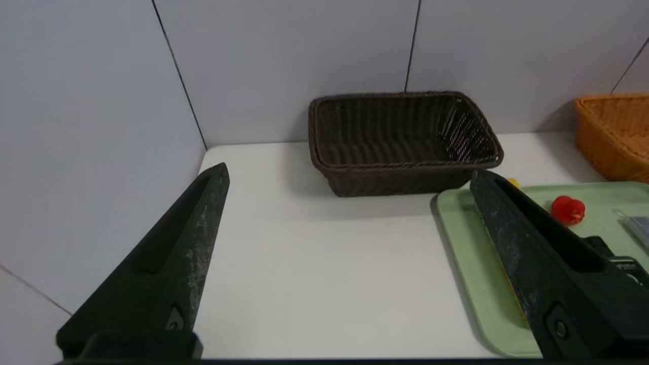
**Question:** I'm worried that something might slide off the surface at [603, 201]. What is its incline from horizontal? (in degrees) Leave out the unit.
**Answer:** 2

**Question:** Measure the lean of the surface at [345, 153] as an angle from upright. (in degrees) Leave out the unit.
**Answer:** 86

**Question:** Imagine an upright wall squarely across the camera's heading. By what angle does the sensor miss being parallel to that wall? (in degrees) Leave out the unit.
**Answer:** 46

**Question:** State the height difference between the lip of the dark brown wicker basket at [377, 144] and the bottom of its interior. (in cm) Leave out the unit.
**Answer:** 9

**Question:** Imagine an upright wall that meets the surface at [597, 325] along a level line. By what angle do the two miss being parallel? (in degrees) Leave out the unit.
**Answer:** 1

